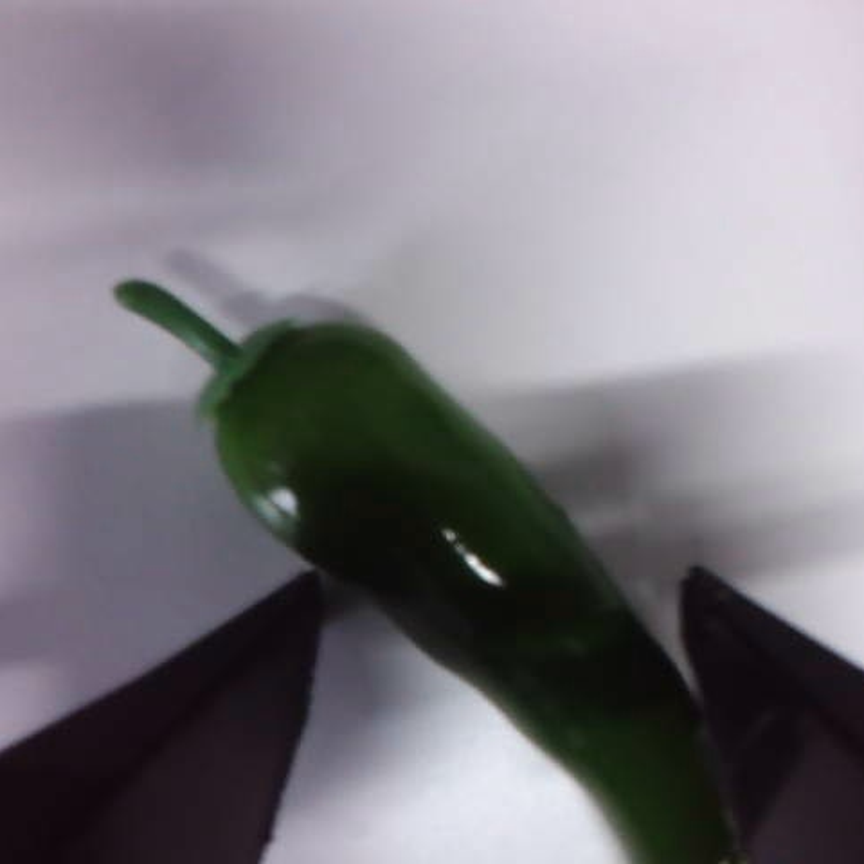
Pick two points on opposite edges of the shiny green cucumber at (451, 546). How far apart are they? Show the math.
Physical size ≈ 3.0 cm
Opposite edges: (387, 614), (525, 470)
Apparent size = sqrt((525 - 387)^2 + (614 - 470)^2) = 199 px
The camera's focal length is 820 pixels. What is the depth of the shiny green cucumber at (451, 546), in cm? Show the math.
Depth = focal length * physical size / apparent size = 820 * 3.0 / 199 = 12.4 cm
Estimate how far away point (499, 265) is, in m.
0.15
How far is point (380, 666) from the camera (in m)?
0.15
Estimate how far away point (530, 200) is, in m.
0.16
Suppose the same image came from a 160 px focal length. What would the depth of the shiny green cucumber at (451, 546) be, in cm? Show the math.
Depth = focal length * physical size / apparent size = 160 * 3.0 / 199 = 2.4 cm
